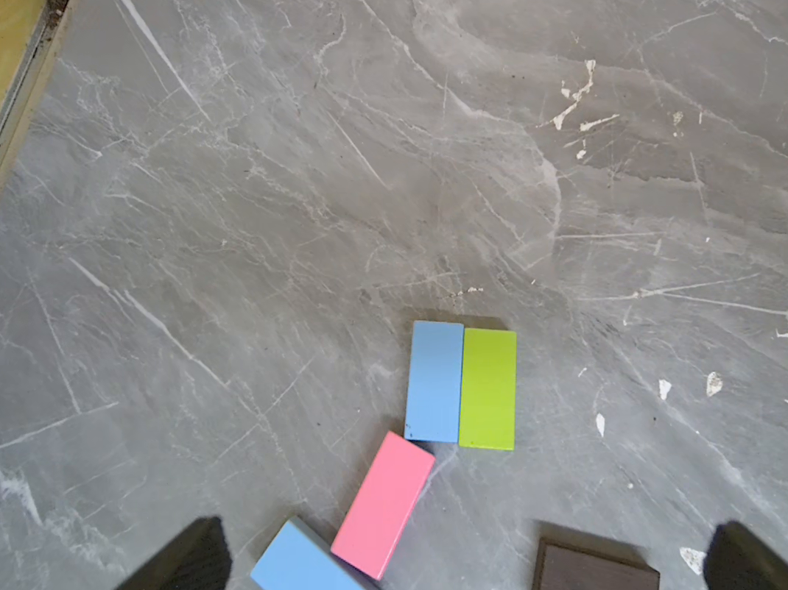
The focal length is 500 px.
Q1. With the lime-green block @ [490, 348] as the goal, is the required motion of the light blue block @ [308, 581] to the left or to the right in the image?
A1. Right

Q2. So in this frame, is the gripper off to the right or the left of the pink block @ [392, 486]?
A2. Right

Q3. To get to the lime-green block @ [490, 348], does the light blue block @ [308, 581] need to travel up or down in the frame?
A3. Up

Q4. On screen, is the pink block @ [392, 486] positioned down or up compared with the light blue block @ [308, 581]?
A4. Up

